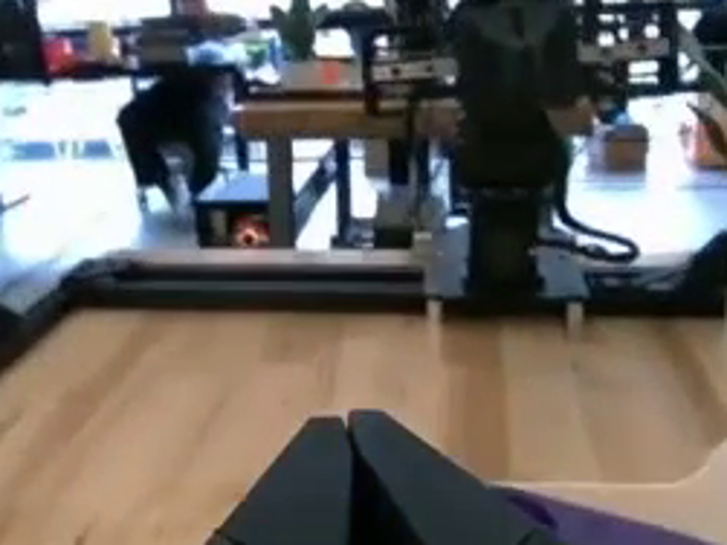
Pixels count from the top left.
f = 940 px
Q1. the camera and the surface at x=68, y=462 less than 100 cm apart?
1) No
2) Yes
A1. 2) Yes

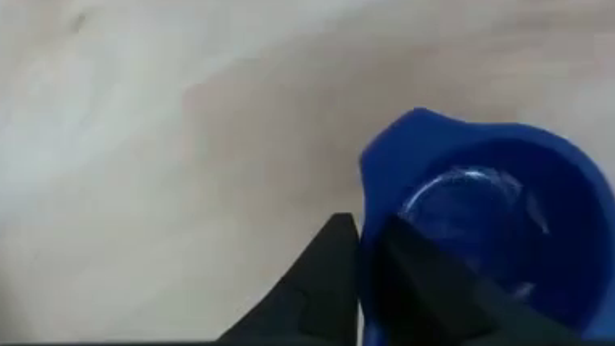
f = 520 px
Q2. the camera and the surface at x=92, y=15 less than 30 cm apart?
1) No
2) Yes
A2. 2) Yes

